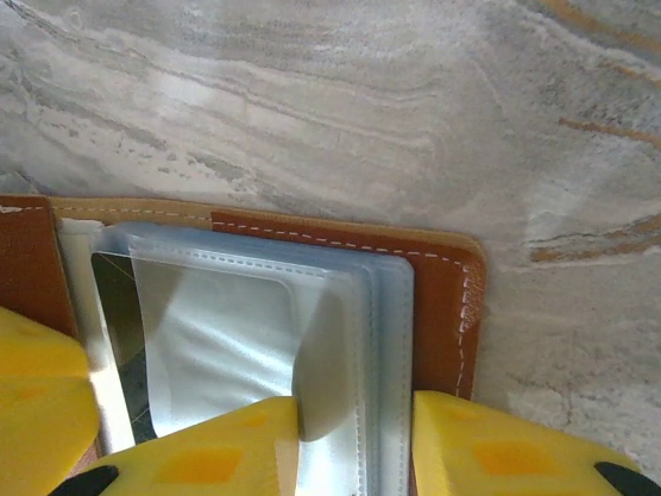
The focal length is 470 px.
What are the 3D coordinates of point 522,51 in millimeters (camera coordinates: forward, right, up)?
(68, 29, 29)

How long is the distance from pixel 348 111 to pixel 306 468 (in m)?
0.073

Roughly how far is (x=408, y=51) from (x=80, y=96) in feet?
0.257

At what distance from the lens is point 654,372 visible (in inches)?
2.97

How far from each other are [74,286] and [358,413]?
0.079 meters

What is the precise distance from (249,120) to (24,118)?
0.067 m

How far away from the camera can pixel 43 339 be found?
0.117m

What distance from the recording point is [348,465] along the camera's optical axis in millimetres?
93

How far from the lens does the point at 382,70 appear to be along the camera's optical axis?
78mm

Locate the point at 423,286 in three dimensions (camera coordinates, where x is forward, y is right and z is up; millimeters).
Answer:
(82, 17, -7)

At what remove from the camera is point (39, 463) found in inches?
3.79

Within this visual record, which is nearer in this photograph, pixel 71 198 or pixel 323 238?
pixel 323 238

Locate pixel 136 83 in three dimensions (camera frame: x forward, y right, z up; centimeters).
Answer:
(10.1, -4.2, 3.5)

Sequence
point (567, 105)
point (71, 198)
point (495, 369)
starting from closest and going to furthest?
point (567, 105) < point (495, 369) < point (71, 198)

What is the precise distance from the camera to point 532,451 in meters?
0.068

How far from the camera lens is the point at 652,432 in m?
0.079

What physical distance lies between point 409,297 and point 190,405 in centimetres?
6.0

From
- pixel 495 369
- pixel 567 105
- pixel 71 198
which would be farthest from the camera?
pixel 71 198

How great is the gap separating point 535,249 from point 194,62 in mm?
74

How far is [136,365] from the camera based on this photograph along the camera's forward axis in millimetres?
111

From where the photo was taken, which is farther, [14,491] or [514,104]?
[14,491]

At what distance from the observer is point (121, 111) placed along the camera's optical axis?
0.344ft
